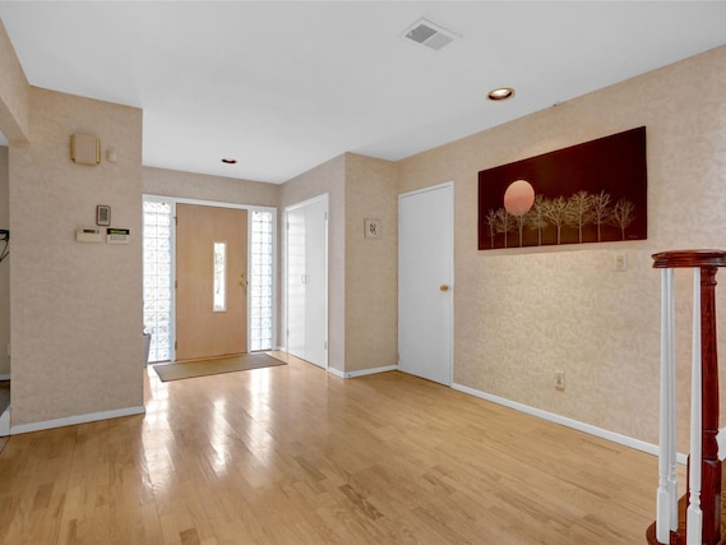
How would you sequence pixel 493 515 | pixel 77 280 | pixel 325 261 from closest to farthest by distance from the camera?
pixel 493 515 → pixel 77 280 → pixel 325 261

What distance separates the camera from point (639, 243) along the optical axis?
8.60 ft

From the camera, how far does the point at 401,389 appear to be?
4.02 m

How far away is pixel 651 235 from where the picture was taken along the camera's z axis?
257cm

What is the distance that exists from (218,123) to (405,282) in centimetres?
249

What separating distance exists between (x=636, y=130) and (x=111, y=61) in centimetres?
336

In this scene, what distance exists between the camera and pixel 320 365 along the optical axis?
4.95m

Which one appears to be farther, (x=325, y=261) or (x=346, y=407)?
(x=325, y=261)

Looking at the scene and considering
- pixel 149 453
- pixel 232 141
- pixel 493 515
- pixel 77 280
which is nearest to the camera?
pixel 493 515

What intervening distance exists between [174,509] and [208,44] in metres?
2.49

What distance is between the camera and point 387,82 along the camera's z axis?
9.26 ft

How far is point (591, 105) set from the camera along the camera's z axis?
9.49 ft

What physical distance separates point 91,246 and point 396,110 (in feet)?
8.49

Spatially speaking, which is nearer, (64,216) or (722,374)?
(722,374)

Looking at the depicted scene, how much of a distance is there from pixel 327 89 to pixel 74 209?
6.78ft

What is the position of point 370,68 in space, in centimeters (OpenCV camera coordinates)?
(5, -131, 263)

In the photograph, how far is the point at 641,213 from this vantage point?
2.60 m

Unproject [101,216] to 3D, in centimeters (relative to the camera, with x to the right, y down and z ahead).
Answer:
(-199, -43, 317)

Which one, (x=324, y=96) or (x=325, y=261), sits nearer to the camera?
(x=324, y=96)

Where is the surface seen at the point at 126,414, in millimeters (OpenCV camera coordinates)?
(-1872, 1126, 3298)

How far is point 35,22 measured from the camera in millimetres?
2203

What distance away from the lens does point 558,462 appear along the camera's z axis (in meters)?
2.46

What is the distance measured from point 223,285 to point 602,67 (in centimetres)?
476
